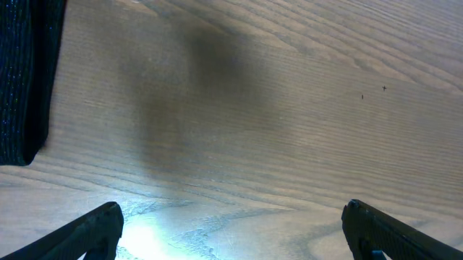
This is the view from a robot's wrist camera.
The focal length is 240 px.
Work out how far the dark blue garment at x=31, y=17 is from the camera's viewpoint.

around 0.190m

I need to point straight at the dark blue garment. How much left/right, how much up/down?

0.164m left, then 0.071m up

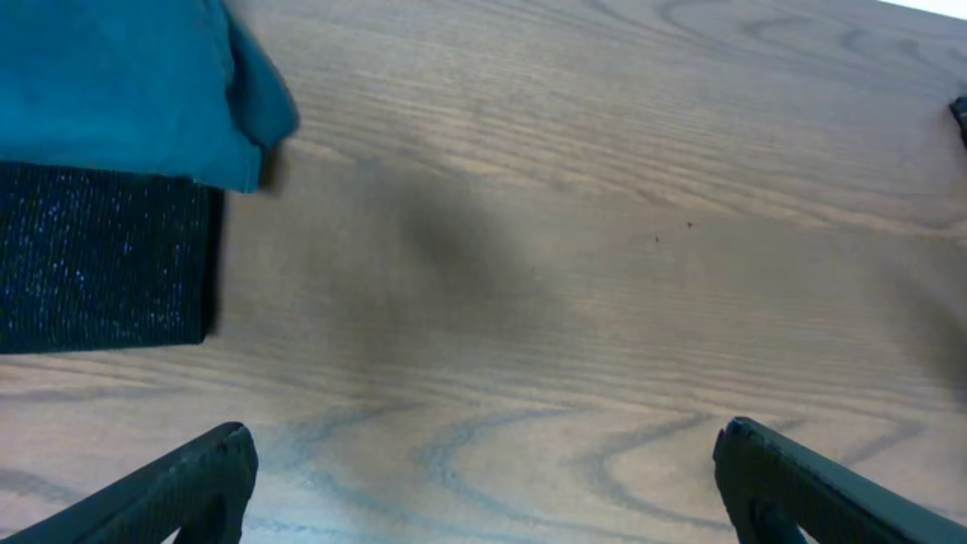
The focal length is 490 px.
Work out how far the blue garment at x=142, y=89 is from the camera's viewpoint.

around 0.265m

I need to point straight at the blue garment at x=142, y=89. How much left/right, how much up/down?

0.188m left, then 0.045m up

